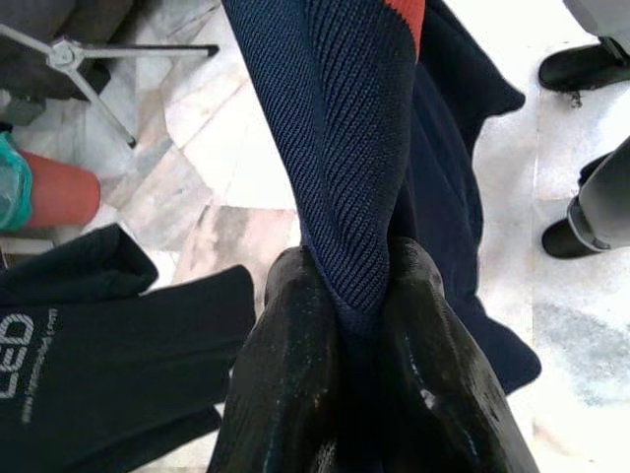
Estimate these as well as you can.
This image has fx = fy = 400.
**Question:** Hey, which is nearer the camera, point (592, 88) or point (234, 235)?
**Answer:** Point (592, 88), I think.

**Question:** Is the camera more than 2m away from point (185, 168)?
**Answer:** Nope.

**Question:** Is distance camera to point (140, 109) smaller than 0.6m?
**Answer:** Nope.

**Question:** What is the direct line distance between point (140, 109) and point (106, 110)? A rough figure will do.
**Answer:** It comes to 0.10m.

**Question:** Which sits in front relative to the camera, point (106, 110) or point (524, 81)?
**Answer:** Point (524, 81) is closer to the camera.

